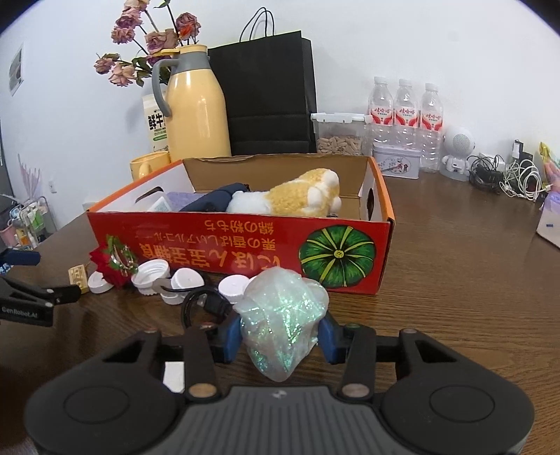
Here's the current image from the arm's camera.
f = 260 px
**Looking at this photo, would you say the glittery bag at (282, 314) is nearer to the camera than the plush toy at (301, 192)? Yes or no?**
Yes.

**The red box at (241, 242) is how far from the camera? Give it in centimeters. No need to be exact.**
21 centimeters.

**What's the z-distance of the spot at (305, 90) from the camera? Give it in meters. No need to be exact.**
0.49 meters.

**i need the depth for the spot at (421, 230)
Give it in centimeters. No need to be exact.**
31 centimeters.

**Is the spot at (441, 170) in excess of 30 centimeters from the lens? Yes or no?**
Yes.

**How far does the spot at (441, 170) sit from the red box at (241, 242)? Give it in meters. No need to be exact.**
0.59 meters.

